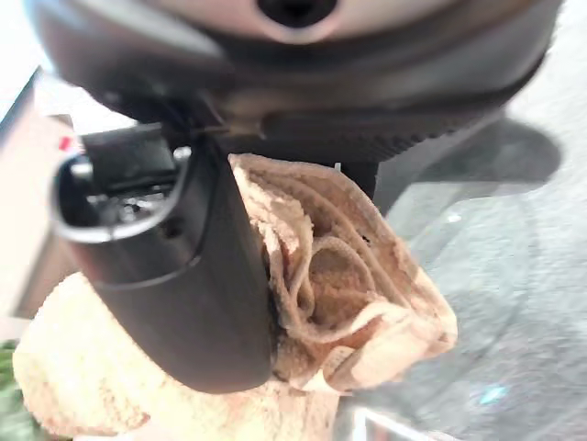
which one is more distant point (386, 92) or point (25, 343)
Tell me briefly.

Between point (386, 92) and point (25, 343), the object deeper in the scene is point (25, 343).

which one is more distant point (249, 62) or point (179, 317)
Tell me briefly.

Between point (249, 62) and point (179, 317), the object deeper in the scene is point (179, 317).

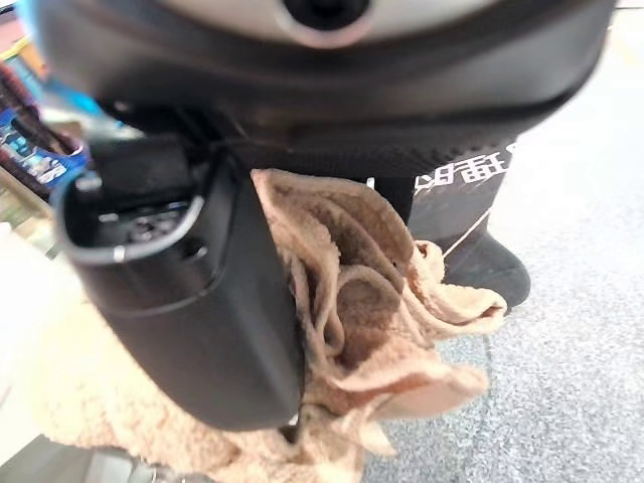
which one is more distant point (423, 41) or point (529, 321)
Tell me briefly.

Between point (423, 41) and point (529, 321), the object deeper in the scene is point (529, 321).

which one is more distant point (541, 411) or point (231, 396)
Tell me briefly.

Between point (541, 411) and point (231, 396), the object deeper in the scene is point (541, 411).

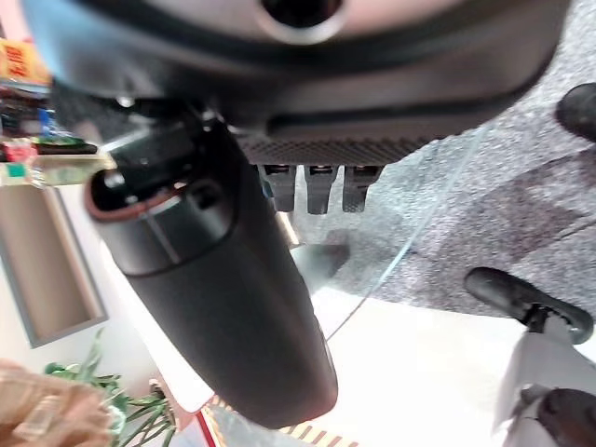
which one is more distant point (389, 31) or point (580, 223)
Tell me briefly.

Between point (389, 31) and point (580, 223), the object deeper in the scene is point (580, 223).

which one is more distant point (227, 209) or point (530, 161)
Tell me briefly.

Between point (227, 209) and point (530, 161), the object deeper in the scene is point (530, 161).

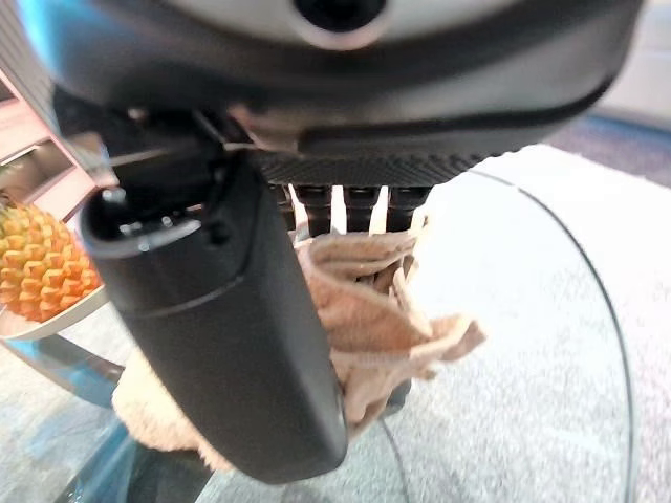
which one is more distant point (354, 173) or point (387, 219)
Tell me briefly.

Between point (354, 173) and point (387, 219), the object deeper in the scene is point (387, 219).

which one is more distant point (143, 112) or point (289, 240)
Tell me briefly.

Between point (143, 112) and point (289, 240), the object deeper in the scene is point (289, 240).

